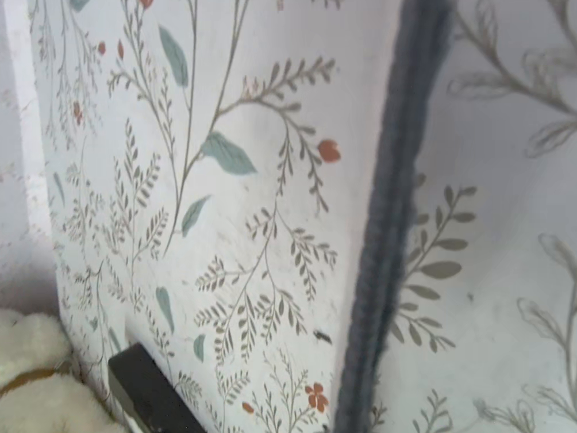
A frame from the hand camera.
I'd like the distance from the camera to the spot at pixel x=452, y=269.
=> Maybe 4.6in.
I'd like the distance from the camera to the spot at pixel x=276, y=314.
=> Maybe 7.4in.
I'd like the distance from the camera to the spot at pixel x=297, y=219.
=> Maybe 6.4in.
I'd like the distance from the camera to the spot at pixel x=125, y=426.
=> Maybe 15.5in.
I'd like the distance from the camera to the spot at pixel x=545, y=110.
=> Maybe 3.6in.
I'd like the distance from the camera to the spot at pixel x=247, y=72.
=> Maybe 6.6in.
